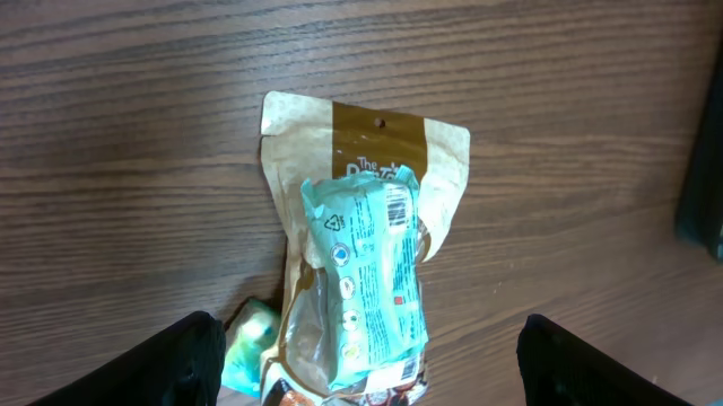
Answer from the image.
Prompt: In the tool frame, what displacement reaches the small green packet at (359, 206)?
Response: Left 0.001 m; down 0.022 m; forward 0.117 m

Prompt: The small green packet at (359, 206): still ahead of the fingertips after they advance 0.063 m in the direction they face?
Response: Yes

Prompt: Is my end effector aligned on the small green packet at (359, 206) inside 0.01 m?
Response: No

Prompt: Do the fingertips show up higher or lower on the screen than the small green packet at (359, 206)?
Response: Lower

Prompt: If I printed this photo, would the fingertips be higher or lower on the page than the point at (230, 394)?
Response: Higher

